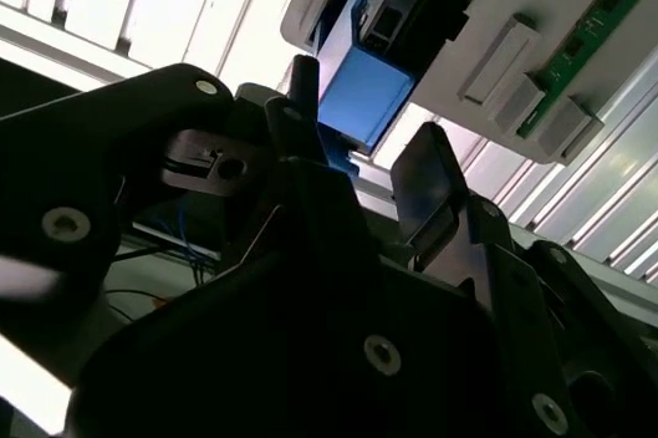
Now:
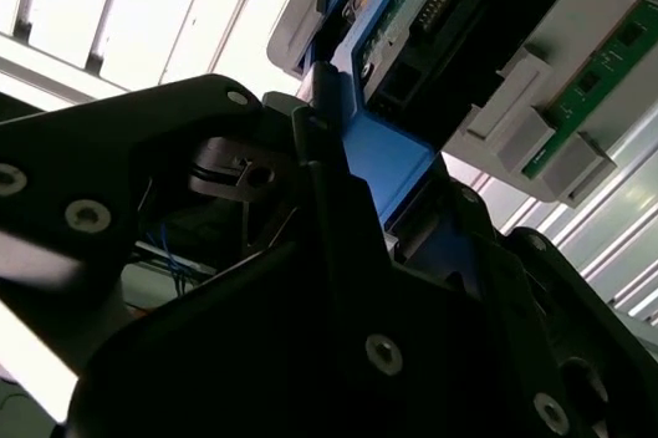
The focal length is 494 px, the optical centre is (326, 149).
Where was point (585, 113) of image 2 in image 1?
[571, 75]
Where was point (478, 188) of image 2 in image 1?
[477, 153]
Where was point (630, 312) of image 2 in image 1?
[625, 271]
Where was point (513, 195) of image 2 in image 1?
[510, 158]
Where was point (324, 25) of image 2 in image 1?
[330, 0]
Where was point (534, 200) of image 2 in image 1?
[530, 163]
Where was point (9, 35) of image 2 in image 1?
[48, 21]
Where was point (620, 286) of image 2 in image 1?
[613, 247]
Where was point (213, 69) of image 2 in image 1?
[231, 45]
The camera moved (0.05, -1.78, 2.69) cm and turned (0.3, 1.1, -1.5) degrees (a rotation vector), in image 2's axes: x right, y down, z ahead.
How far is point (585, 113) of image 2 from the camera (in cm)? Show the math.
Same point in image 1: (571, 75)
Lens distortion: small
Without the rotation = (571, 75) rotated by (-0.3, -1.1, 1.5) degrees = (561, 85)
Disparity in y = 85 - 113 = -28 px
Pixels from centre = 85 - 149 = -64 px
Depth = (focal length * move down - pixels from centre * move ahead) / disparity = (494 * (-1.78) - (-64) * 2.69) / (-28) = (-879.32 - (-172.16)) / (-28) = -707.16 / (-28) = 25.3 cm
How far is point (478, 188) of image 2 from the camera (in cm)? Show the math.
Same point in image 1: (477, 153)
Lens distortion: small
Without the rotation = (477, 153) rotated by (-0.3, -1.1, 1.5) degrees = (467, 159)
Disparity in y = 159 - 188 = -29 px
Pixels from centre = 159 - 149 = 10 px
Depth = (focal length * move down - pixels from centre * move ahead) / disparity = (494 * (-1.78) - 10 * 2.69) / (-29) = (-879.32 - 26.9) / (-29) = -906.22 / (-29) = 31.2 cm
